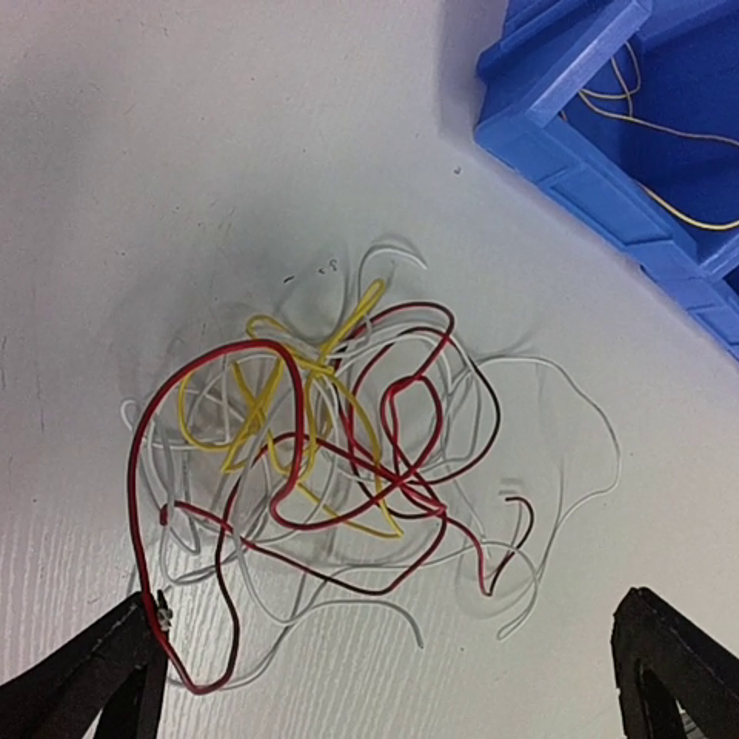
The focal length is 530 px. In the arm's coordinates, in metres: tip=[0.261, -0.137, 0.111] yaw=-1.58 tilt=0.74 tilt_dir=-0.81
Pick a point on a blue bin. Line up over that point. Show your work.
Blue bin: at (722, 76)
Going straight down, the gripper lands at: (230, 515)
Error right in the picture ≈ 0.269 m
Error up in the picture ≈ 0.250 m
Picture right, in the arm's axes = (cos(yaw), sin(yaw)) = (cos(-1.58), sin(-1.58)) = (-0.009, -1.000)
Picture up, in the arm's axes = (-sin(yaw), cos(yaw)) = (1.000, -0.009)
Move = error right × picture right + error up × picture up = 0.269 × (-0.009, -1.000) + 0.250 × (1.000, -0.009) = (0.248, -0.271) m
New position = tip + move = (0.261, -0.137) + (0.248, -0.271) = (0.509, -0.408) m
Length of the move = √(0.248² + (-0.271)²) = 0.367 m
Already lined up (within 0.02 m)? 0.367 ≥ 0.02, so no
